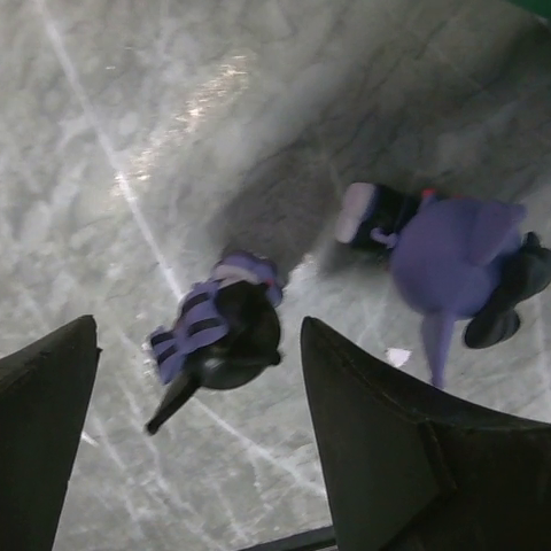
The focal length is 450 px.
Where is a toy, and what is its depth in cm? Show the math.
Position in the image: (462, 258)
Edge pixels: (395, 286), (519, 204)
Apparent size = √((519 − 395)² + (286 − 204)²) = 149 px
Actual size ≈ 3.8 cm
Depth = focal length × actual size / apparent size = 450 × 3.8 / 149 = 11.5 cm
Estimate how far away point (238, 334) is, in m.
0.122
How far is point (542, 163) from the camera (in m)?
0.130
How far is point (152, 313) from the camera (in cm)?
19.9
